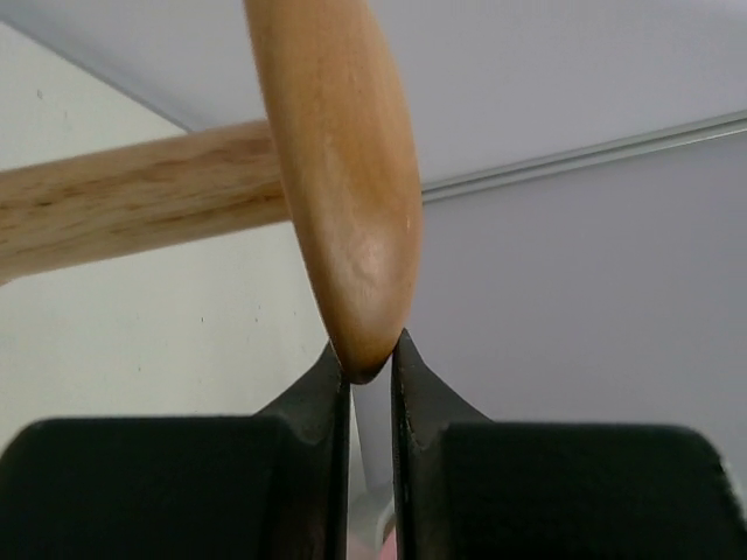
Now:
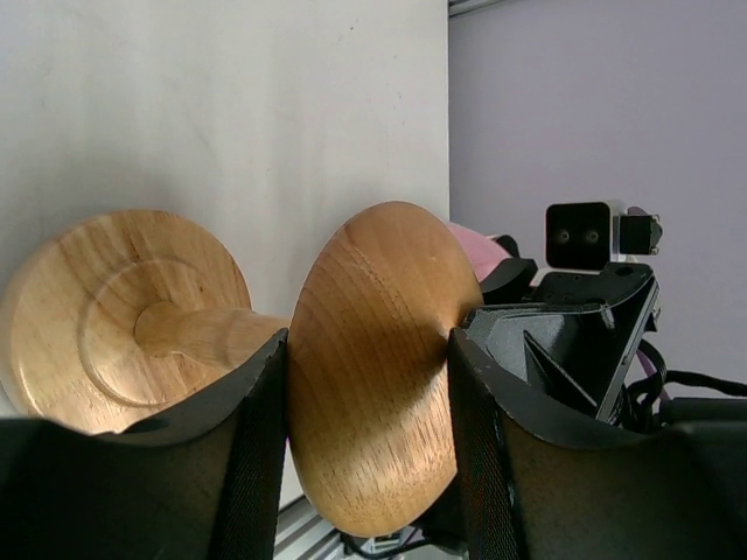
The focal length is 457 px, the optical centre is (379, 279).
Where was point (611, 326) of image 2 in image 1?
moved
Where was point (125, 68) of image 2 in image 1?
out of view
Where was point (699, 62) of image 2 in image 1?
[550, 276]
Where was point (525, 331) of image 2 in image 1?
moved
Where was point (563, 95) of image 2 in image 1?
[443, 300]
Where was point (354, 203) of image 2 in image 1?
hidden
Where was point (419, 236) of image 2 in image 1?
moved
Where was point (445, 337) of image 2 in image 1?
moved
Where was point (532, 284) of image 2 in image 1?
moved
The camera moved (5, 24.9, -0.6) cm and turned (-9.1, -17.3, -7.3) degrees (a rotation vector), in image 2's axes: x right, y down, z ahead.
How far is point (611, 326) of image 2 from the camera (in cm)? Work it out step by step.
In image 1: it moved, so can't triangulate
Depth by eye ≈ 19.6 cm
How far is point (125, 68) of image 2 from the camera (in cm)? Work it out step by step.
In image 1: out of view, so can't triangulate
Depth by eye ≈ 30.0 cm
